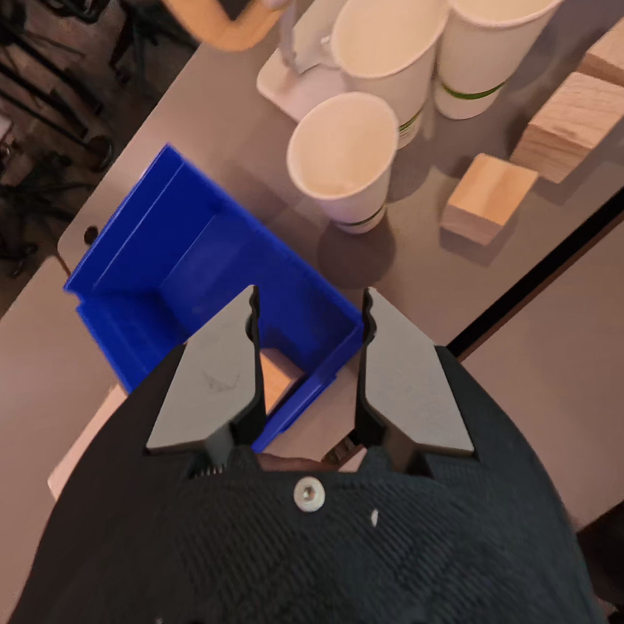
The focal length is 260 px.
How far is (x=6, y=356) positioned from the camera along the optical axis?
0.49 m

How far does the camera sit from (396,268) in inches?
11.53

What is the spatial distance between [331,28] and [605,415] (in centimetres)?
52.0

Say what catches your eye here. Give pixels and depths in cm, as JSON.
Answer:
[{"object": "small cube", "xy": [486, 199], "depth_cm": 22.7}, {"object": "grey mat", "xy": [422, 287], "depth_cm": 28.3}, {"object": "bigger wooden block", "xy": [574, 124], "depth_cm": 21.2}]

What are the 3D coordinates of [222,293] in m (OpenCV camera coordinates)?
(-0.123, -0.025, 0.359)

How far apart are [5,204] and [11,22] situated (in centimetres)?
150.3

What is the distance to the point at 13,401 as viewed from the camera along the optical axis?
47.3 cm

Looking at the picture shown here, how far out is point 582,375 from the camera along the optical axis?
23.4cm

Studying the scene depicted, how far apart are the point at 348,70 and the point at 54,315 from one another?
58.2 cm

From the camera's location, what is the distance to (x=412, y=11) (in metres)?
0.22

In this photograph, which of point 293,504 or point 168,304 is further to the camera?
point 168,304

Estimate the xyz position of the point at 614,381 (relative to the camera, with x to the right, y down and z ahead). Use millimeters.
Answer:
(262, 60, 227)

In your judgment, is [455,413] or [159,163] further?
[159,163]

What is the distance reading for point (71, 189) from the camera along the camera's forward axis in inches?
66.22

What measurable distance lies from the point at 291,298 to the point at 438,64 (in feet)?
0.91

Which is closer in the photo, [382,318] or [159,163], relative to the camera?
[382,318]

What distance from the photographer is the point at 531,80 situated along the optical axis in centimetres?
26.9

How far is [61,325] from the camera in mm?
454
